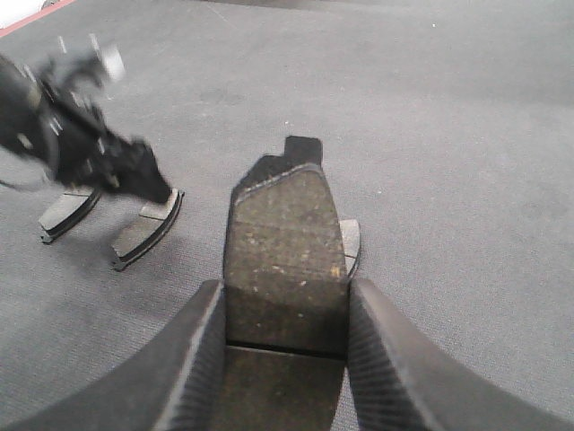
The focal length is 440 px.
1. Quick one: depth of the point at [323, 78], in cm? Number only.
69
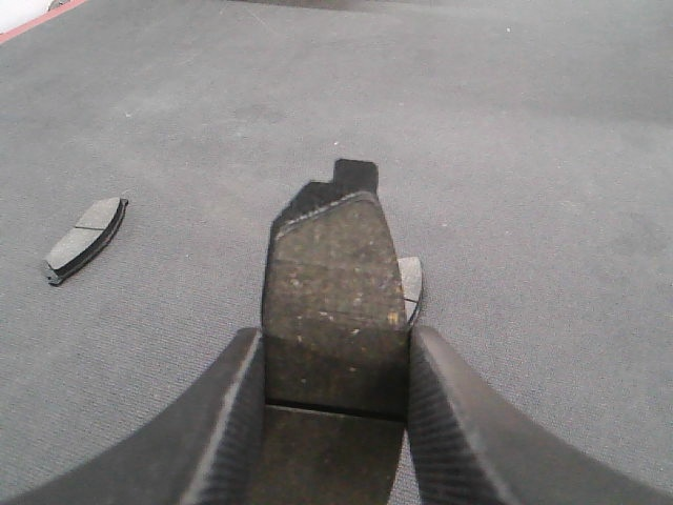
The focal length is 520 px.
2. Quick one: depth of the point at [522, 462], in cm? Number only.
7
